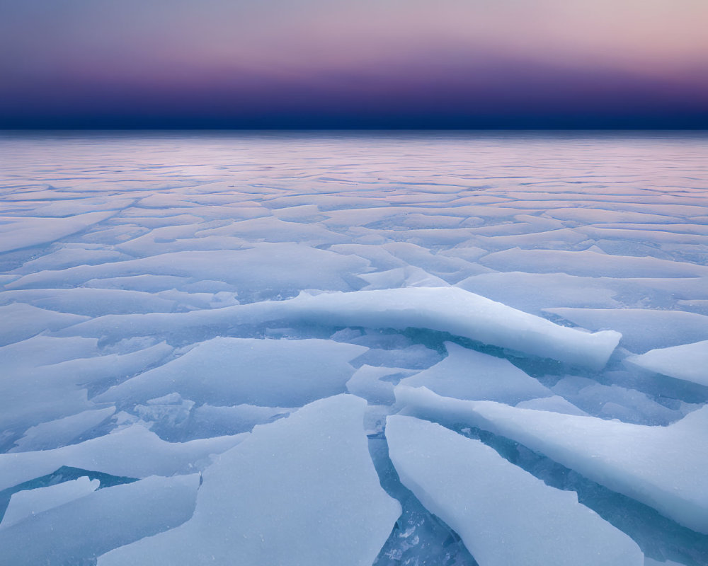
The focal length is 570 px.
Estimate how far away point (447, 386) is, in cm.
186.5
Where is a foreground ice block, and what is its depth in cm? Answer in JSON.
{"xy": [384, 313], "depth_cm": 226.3}
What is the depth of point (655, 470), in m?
1.467
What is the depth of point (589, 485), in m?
1.497
